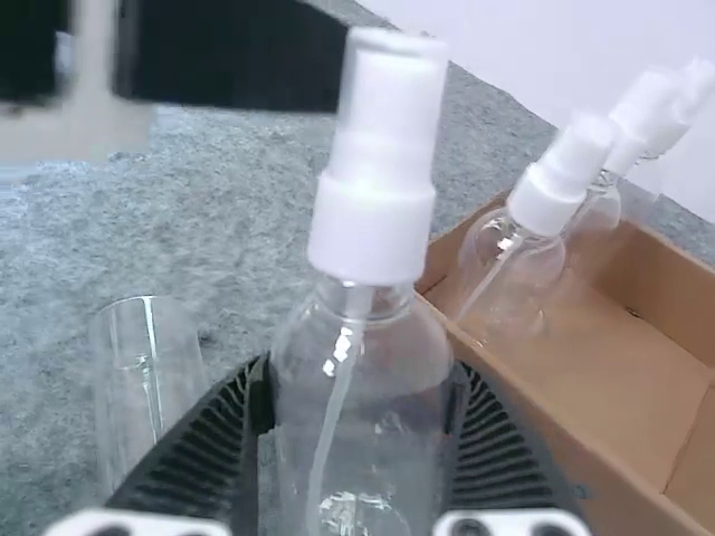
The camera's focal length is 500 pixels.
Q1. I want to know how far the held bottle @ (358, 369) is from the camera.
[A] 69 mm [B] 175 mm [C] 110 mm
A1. C

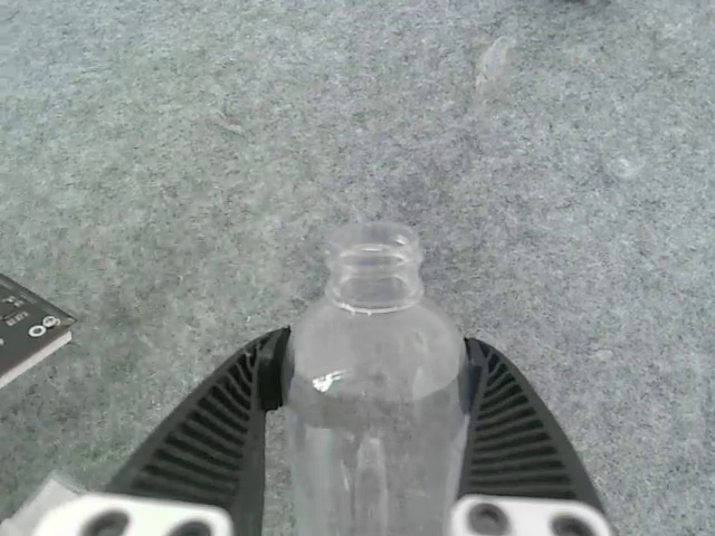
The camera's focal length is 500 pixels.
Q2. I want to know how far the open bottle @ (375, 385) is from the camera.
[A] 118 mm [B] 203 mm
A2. A

